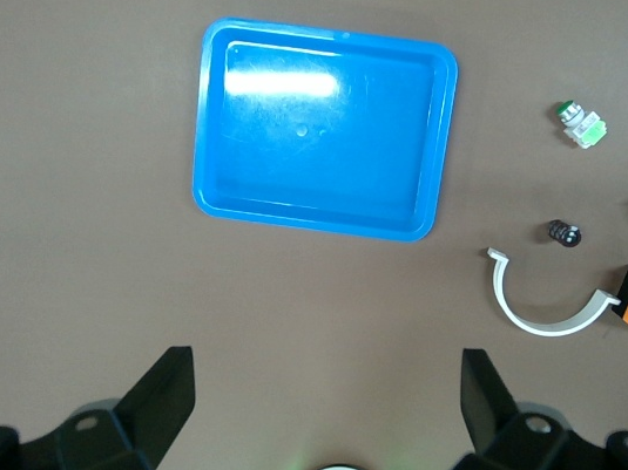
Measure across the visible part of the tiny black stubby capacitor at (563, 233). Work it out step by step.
Actual size ≈ 4.3 cm
Endpoints: (549, 227), (580, 240)
Size in pixels = sqrt((580 - 549)^2 + (240 - 227)^2) = 34 px
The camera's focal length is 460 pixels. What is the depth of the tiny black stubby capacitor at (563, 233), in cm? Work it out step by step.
Depth = focal length * actual size / size in pixels = 460 * 4.3 / 34 = 58.2 cm
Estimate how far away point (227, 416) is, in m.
0.709
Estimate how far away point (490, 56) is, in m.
0.604
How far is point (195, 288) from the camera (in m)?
0.673
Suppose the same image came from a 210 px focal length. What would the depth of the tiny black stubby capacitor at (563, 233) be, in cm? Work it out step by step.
Depth = focal length * actual size / size in pixels = 210 * 4.3 / 34 = 26.6 cm
